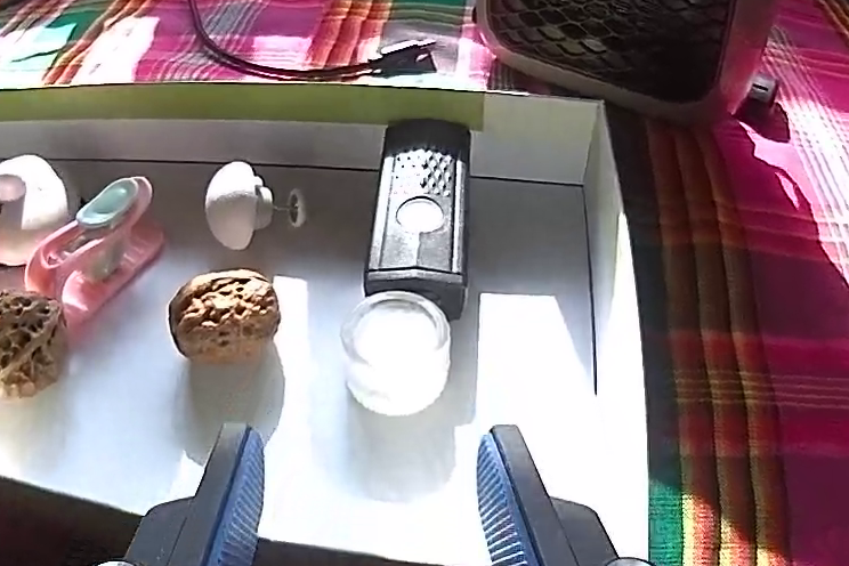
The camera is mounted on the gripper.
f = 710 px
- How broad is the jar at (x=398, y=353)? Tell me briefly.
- The estimated width of the jar at (x=398, y=353) is 0.025 meters.
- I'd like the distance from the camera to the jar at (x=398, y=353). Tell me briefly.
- Measured from the camera, the jar at (x=398, y=353) is 0.170 meters away.
